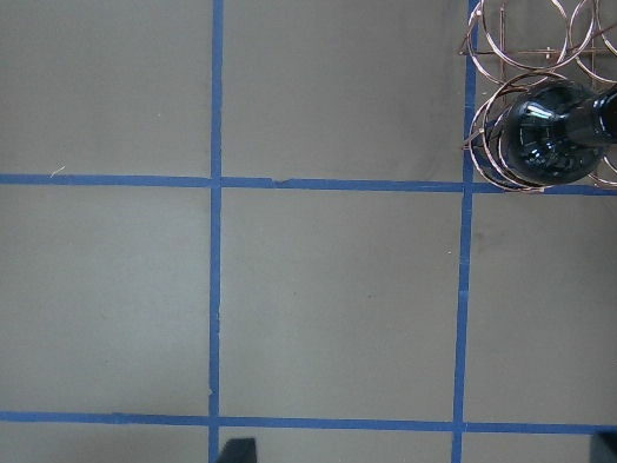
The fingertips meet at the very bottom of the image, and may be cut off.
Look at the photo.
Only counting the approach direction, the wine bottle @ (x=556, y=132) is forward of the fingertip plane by 0.196 m.
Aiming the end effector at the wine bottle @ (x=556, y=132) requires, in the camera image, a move up.
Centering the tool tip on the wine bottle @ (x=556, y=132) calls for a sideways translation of 0.100 m right.
